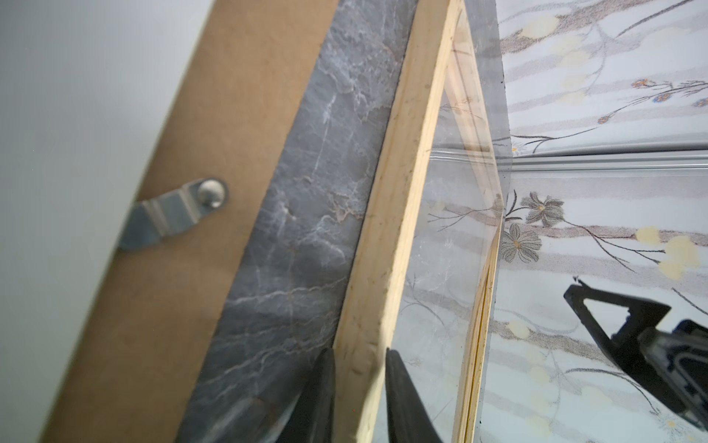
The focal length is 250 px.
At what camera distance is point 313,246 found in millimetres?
91

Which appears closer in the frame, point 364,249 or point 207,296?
point 207,296

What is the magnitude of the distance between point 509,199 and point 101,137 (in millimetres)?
818

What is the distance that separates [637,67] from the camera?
405 millimetres

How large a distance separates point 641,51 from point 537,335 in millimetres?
557

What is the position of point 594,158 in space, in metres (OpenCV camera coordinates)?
(0.574, -0.140, 0.610)

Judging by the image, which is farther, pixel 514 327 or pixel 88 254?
pixel 514 327

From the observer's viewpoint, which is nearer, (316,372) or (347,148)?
(316,372)

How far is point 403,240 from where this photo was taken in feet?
0.350

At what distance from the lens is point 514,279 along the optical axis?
0.657 meters

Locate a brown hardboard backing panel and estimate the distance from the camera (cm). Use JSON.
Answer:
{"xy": [230, 114], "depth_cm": 6.1}

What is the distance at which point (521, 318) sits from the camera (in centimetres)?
62.9

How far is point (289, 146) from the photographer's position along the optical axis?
0.256 feet

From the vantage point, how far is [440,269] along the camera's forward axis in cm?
21.3

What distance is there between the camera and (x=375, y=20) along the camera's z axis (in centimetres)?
11.0

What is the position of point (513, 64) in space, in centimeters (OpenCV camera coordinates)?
(26.7, -25.7, 43.7)

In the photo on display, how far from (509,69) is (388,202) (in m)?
0.489

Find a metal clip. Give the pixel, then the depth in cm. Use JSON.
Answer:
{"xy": [172, 215], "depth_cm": 5.2}

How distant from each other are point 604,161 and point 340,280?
79.4 cm
